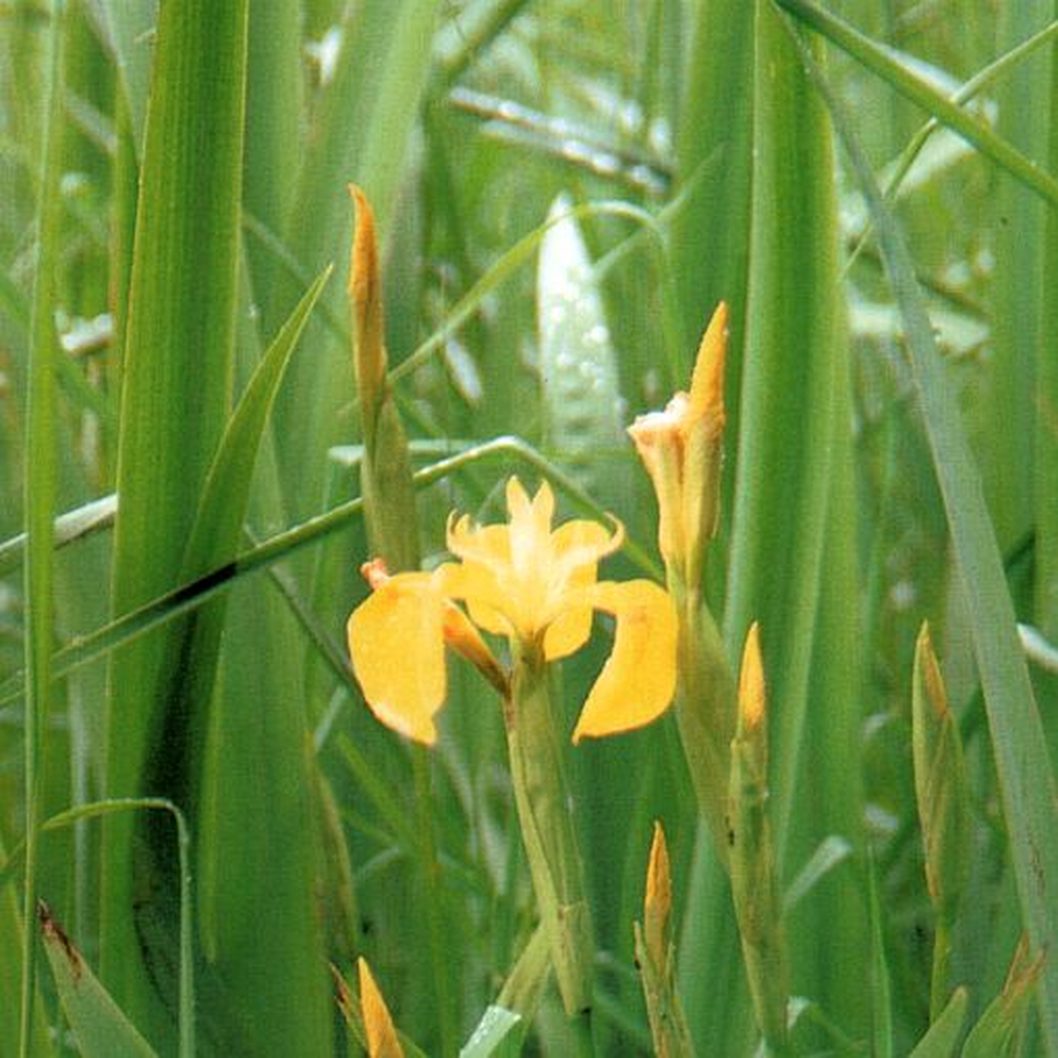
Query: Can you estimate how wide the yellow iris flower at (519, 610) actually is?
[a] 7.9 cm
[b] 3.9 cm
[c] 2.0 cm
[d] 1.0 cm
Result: [a]
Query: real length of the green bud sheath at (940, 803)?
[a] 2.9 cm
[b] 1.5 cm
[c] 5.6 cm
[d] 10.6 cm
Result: [d]
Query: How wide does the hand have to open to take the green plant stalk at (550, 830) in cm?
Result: 1.1 cm.
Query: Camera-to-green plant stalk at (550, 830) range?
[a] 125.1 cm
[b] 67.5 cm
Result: [b]
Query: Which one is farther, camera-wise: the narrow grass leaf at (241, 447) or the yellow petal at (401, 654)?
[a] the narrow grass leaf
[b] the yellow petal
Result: [a]
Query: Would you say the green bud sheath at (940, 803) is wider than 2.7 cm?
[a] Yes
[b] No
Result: [b]
